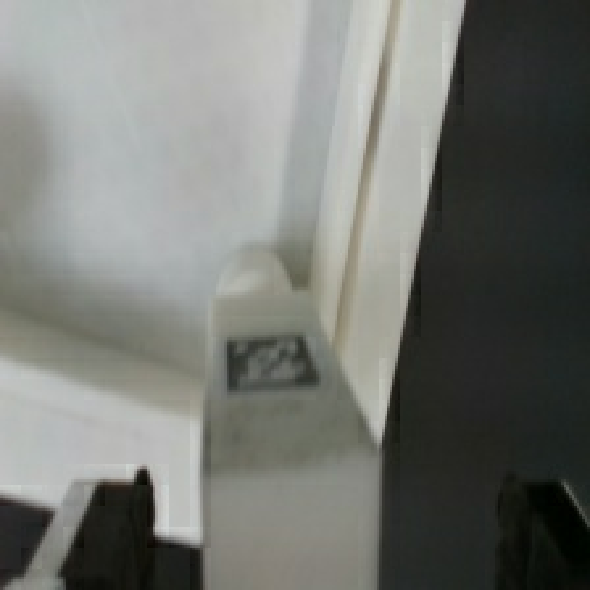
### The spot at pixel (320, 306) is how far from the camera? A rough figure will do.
6in

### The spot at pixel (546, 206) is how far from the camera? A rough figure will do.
7in

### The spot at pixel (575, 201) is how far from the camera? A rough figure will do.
7in

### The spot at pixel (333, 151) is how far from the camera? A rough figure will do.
6in

